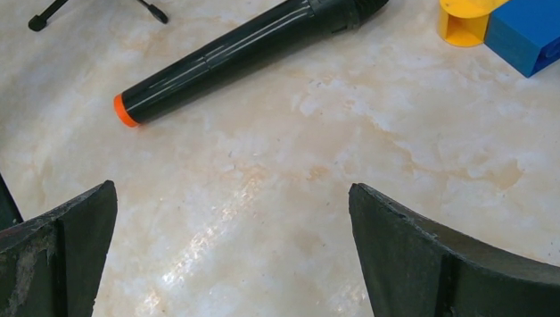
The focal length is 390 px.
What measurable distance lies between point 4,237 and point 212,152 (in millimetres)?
225

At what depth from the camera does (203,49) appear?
31.1 centimetres

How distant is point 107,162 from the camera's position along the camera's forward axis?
340 mm

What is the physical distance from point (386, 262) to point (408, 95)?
18.8 cm

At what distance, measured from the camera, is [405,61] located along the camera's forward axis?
290 mm

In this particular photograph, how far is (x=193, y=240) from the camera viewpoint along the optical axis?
0.28 metres

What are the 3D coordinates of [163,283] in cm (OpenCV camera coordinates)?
(-8.6, 9.1, 28.0)

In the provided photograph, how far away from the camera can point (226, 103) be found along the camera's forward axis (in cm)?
32.5

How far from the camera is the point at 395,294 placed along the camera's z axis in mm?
112

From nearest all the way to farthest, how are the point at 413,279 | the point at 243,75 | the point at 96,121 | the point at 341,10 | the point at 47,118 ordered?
the point at 413,279 < the point at 341,10 < the point at 243,75 < the point at 96,121 < the point at 47,118

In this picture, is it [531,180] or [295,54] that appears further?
[295,54]

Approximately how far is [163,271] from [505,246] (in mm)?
221

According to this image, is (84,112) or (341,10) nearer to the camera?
(341,10)

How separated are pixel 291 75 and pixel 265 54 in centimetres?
2.8

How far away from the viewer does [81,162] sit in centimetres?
35.0

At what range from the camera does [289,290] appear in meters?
0.25

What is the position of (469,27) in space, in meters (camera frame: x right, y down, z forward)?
(0.128, -0.089, 0.268)

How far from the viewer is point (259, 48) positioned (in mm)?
299

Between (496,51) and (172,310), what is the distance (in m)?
0.28

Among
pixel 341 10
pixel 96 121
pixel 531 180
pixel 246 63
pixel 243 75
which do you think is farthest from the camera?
pixel 96 121

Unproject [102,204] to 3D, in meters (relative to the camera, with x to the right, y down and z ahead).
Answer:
(-0.061, 0.016, 0.128)

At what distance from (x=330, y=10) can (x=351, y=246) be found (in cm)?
16.8

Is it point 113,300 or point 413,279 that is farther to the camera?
point 113,300
